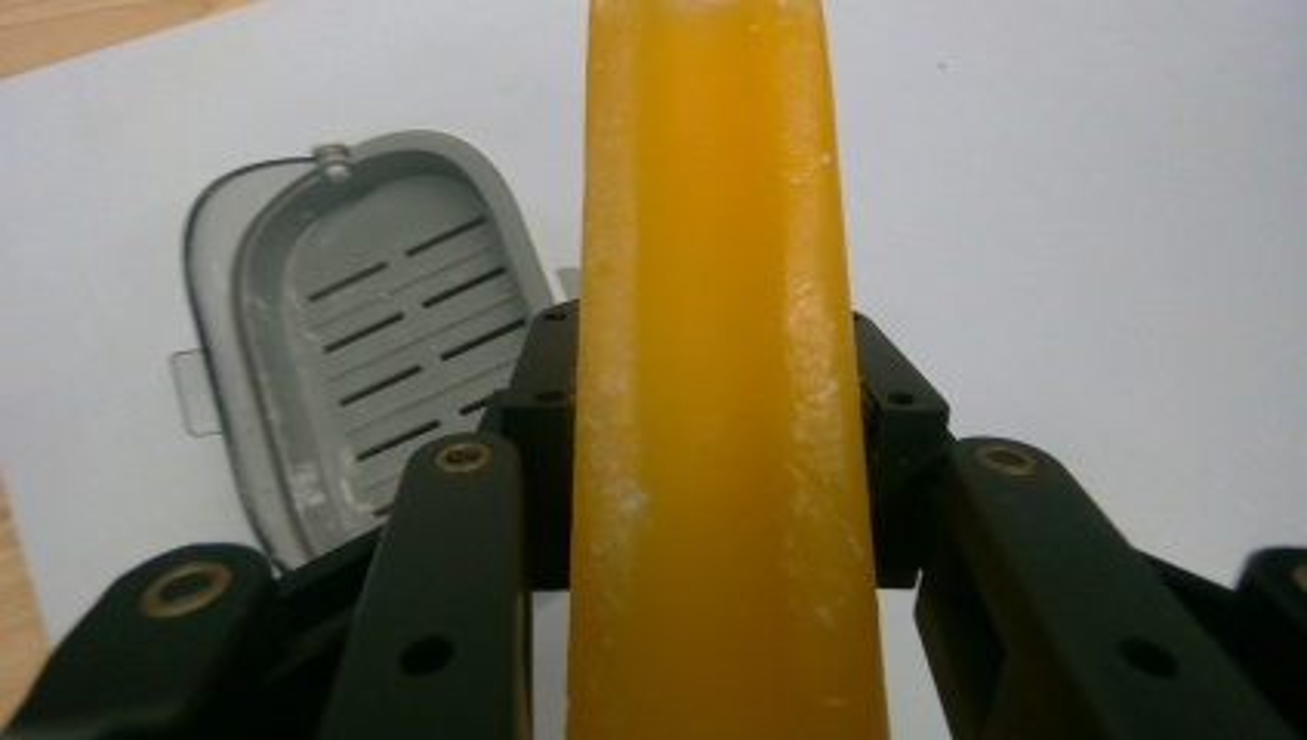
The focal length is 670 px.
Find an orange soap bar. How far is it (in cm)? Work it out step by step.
Pixel: (722, 571)
Edge pixels: (581, 370), (855, 370)
Size in the image = 855 − 581 = 274 px
True size ≈ 3.1 cm
Depth = focal length × true size / size in the image = 670 × 3.1 / 274 = 7.6 cm
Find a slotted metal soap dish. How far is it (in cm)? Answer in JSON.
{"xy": [365, 275], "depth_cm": 19.0}
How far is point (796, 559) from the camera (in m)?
0.069
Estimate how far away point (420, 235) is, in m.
0.189
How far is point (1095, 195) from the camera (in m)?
0.267
